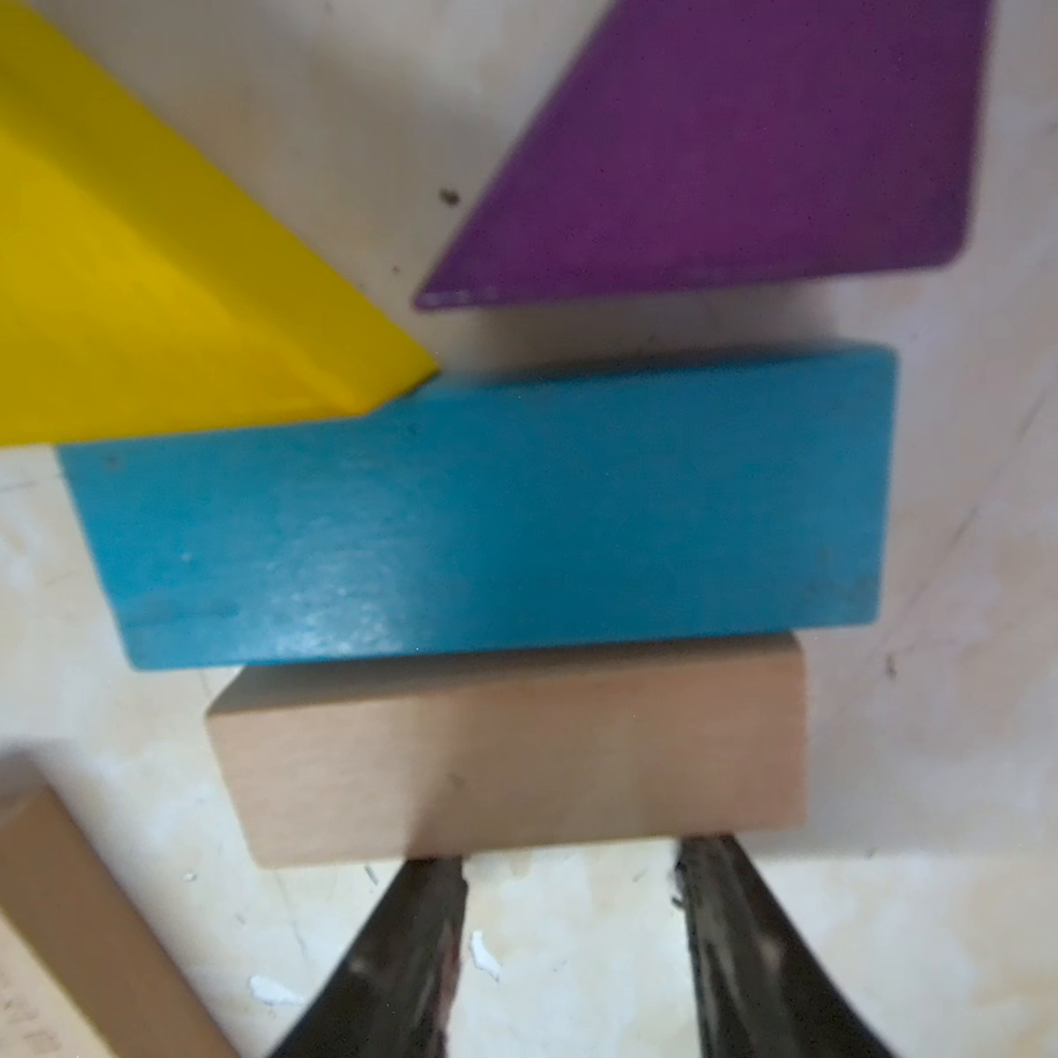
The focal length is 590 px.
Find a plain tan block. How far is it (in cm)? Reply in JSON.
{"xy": [460, 755], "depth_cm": 7.9}
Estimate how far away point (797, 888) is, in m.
0.100
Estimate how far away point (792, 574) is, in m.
0.068
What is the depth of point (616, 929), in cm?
10.4
